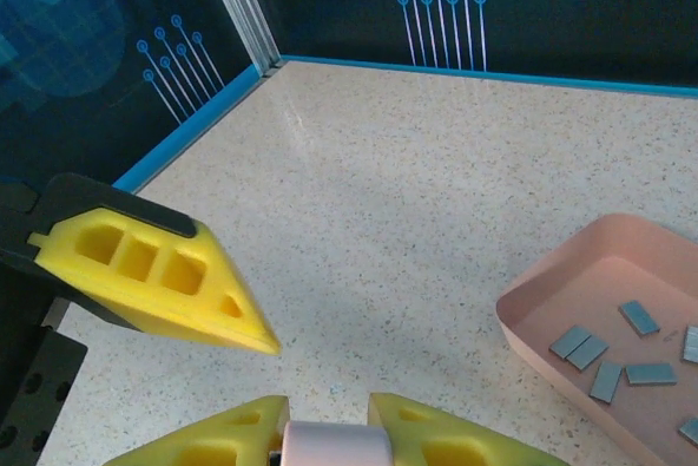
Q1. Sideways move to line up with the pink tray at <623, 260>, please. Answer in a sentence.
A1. The lateral move that lines the hand up with the pink tray at <623, 260> is 9.1 in right.

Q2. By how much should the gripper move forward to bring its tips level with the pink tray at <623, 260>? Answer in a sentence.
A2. In the pointing direction, the distance still to close between the jaws and the pink tray at <623, 260> is 9.7 in.

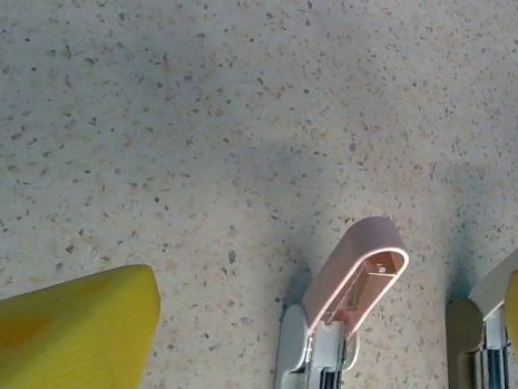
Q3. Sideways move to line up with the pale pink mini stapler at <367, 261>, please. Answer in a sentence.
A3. The lateral move that lines the hand up with the pale pink mini stapler at <367, 261> is 0.5 in right.

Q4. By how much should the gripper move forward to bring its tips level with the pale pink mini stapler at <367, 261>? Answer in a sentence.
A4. In the pointing direction, the distance still to close between the jaws and the pale pink mini stapler at <367, 261> is 2.1 in.

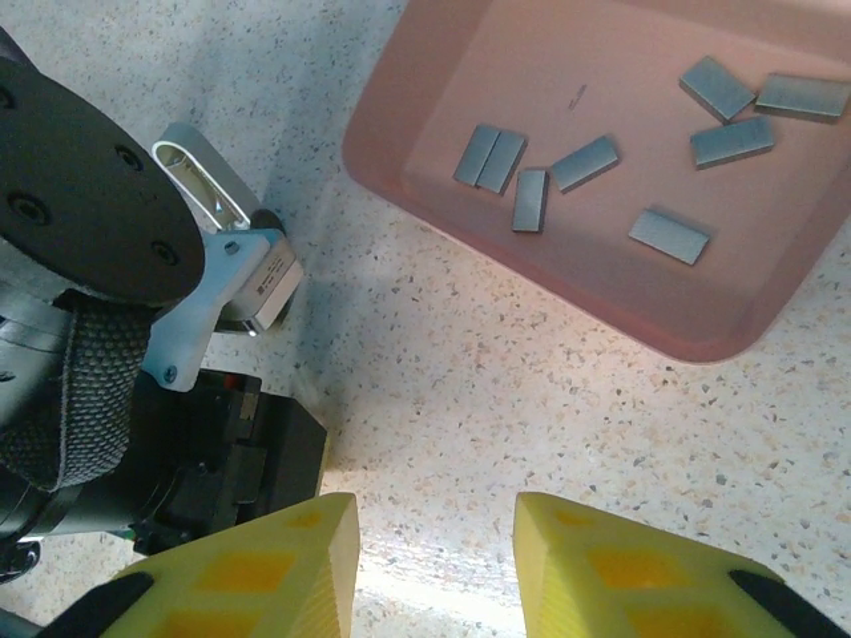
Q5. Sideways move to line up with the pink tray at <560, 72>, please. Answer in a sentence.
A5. The lateral move that lines the hand up with the pink tray at <560, 72> is 2.2 in right.

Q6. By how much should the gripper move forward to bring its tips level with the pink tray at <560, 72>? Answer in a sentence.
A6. In the pointing direction, the distance still to close between the jaws and the pink tray at <560, 72> is 7.4 in.

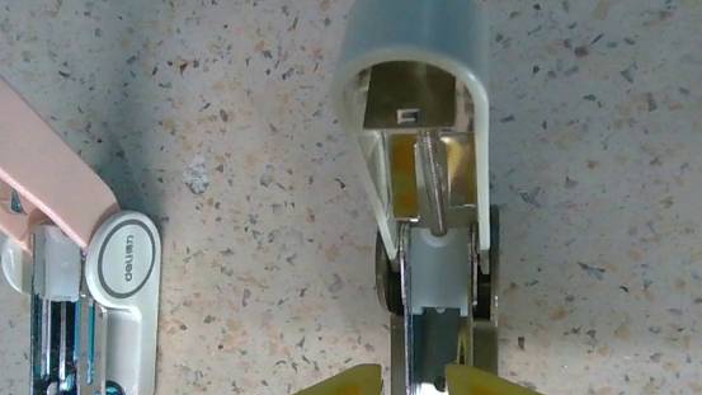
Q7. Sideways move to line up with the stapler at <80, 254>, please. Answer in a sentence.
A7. The lateral move that lines the hand up with the stapler at <80, 254> is 3.3 in left.

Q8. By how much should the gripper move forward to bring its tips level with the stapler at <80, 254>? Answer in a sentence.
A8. In the pointing direction, the distance still to close between the jaws and the stapler at <80, 254> is 1.5 in.

